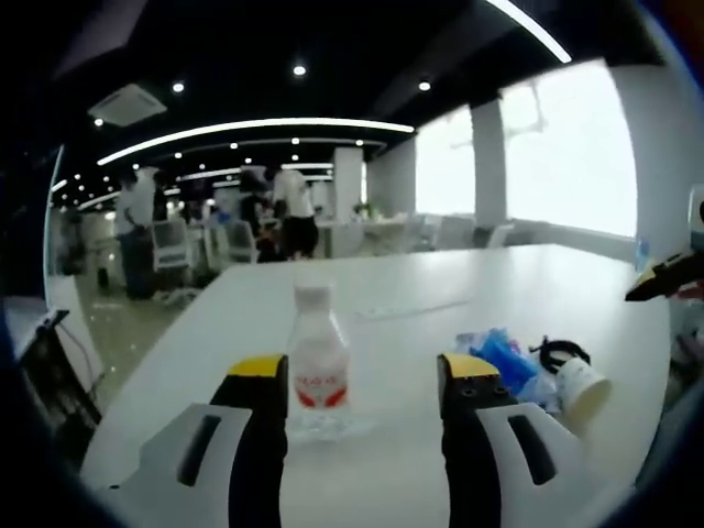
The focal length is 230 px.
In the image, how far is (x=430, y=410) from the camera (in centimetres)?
23.0

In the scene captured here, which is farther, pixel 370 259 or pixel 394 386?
pixel 370 259

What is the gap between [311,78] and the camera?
2496mm

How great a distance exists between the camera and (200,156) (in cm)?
414.7

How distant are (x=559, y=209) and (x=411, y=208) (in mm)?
3273

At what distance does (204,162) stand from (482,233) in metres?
5.771

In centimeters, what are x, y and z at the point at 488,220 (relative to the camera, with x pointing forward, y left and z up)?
(282.5, -173.5, 50.3)

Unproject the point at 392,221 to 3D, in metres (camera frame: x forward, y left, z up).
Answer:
(3.369, -0.446, 0.523)

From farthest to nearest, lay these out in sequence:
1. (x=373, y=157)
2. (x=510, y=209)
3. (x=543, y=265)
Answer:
(x=373, y=157)
(x=510, y=209)
(x=543, y=265)

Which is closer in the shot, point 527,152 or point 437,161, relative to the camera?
point 527,152

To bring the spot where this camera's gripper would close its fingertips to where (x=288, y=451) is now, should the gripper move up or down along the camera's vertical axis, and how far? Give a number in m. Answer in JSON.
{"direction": "down", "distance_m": 0.150}

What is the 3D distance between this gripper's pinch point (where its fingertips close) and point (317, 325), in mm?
54

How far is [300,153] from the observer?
17.310 ft

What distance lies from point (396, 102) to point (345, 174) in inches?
96.43

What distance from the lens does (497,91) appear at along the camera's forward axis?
2139 mm

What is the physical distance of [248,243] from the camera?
7.464ft

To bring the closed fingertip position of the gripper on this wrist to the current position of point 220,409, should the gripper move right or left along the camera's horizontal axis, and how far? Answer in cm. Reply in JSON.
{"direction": "left", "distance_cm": 4.2}

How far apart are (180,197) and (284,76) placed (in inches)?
88.17

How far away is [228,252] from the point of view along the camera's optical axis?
2417 millimetres

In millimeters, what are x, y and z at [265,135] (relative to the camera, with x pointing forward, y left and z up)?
(4281, 2083, 2640)

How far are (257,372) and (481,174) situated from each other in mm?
3483

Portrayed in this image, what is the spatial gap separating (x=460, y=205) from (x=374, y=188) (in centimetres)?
322.1

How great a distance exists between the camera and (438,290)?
0.637 m

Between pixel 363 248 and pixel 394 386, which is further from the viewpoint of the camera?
pixel 363 248

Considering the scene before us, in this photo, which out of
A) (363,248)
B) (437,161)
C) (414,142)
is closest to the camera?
(363,248)

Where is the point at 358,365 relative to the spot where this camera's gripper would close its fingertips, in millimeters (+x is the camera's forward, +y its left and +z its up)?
(205, 3, -114)

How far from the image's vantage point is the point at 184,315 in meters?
0.446
